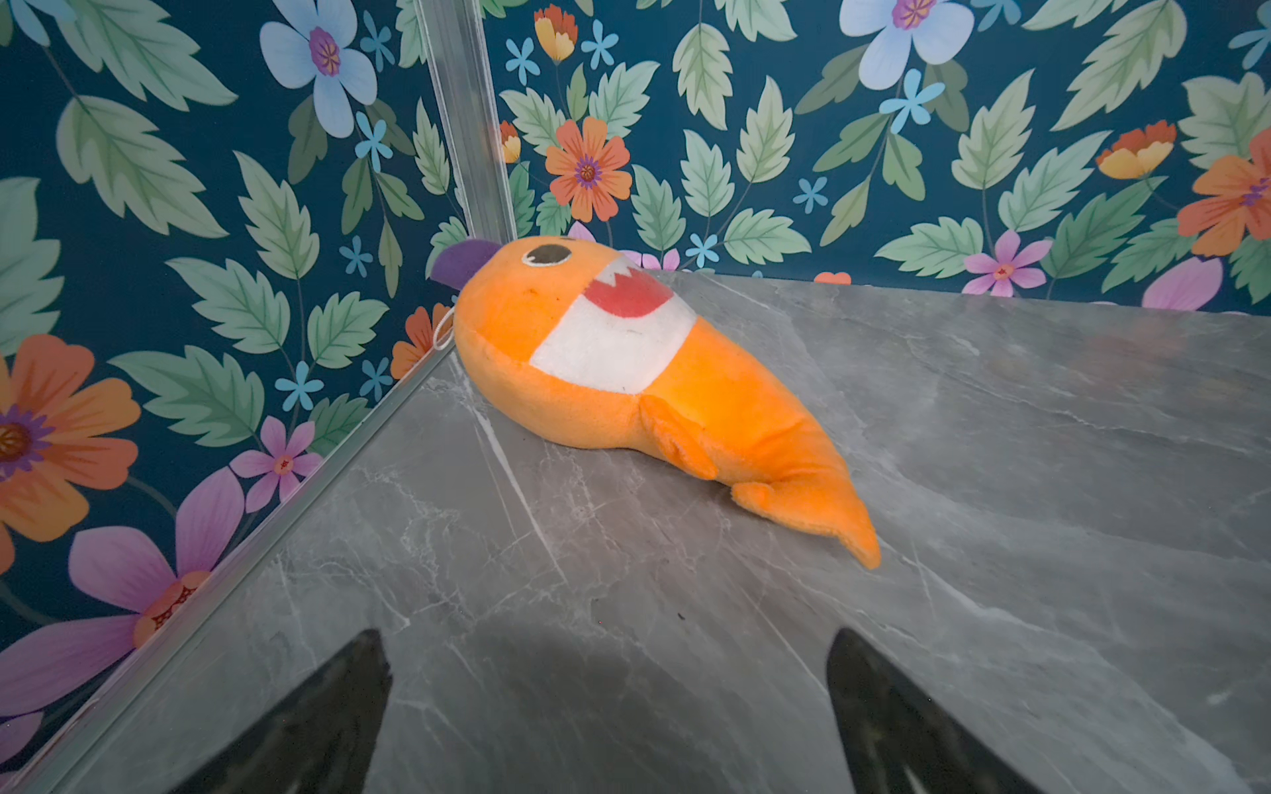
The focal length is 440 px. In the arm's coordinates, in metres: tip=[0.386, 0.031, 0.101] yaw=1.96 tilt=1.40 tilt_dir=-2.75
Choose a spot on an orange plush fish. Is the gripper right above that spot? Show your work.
Orange plush fish: at (589, 351)
Going straight down, the gripper lands at: (624, 787)
Error right in the picture ≈ -0.012 m
Error up in the picture ≈ 0.125 m
Picture right, in the arm's axes = (cos(yaw), sin(yaw)) = (cos(1.96), sin(1.96)) = (-0.379, 0.925)
Picture up, in the arm's axes = (-sin(yaw), cos(yaw)) = (-0.925, -0.379)
Move = error right · picture right + error up · picture up = -0.012 · (-0.379, 0.925) + 0.125 · (-0.925, -0.379) = (-0.111, -0.058) m
New position = tip + move = (0.386, 0.031) + (-0.111, -0.058) = (0.275, -0.027) m
Length of the move = √((-0.111)² + (-0.058)²) = 0.125 m
Lined up (within 0.02 m)? 0.125 ≥ 0.02, so no
